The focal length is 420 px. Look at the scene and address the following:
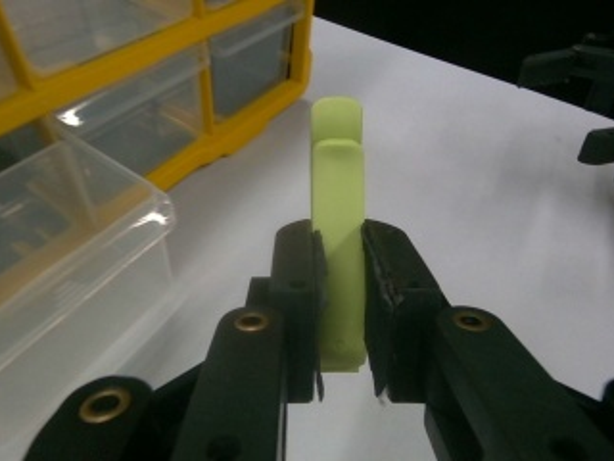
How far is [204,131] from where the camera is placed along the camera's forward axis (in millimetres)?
341

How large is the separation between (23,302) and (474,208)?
0.326 m

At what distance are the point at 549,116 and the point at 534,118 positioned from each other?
0.022 metres

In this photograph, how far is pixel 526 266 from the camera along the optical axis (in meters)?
0.322

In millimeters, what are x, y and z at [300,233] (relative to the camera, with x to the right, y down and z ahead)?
(-2, 1, 91)

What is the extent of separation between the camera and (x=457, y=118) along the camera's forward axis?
44.5 cm

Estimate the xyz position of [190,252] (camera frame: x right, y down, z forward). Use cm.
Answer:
(-8.3, 1.6, 29.4)

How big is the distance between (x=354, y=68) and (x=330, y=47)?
0.178 ft

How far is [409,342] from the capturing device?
0.072 metres

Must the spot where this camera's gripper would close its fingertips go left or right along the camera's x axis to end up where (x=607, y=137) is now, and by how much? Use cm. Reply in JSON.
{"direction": "right", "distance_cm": 17.8}

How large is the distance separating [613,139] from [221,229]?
263 mm

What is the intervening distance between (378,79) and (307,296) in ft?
1.490

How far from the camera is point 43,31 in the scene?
0.643ft

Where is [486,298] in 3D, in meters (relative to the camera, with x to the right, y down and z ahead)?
(0.127, 0.049, 0.298)

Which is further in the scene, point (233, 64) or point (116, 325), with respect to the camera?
point (233, 64)

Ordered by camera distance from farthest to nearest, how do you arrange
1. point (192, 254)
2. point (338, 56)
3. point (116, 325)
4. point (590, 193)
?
point (338, 56), point (590, 193), point (192, 254), point (116, 325)

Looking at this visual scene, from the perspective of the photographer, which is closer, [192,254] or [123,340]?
[123,340]

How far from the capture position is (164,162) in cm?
31.7

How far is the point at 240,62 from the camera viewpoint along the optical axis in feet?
1.118

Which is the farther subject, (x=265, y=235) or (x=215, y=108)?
(x=215, y=108)

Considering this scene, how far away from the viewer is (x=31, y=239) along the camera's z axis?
8.70 inches

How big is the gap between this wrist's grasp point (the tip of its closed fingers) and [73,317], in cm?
13.0

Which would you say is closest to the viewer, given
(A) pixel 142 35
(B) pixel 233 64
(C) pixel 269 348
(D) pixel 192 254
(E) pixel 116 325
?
(C) pixel 269 348

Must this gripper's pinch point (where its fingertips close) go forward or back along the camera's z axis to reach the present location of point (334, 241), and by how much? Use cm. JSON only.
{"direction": "back", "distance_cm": 2.3}

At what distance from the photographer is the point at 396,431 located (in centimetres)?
23.2

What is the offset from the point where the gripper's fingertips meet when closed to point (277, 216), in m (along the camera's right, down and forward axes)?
(-0.030, -0.019, 0.214)
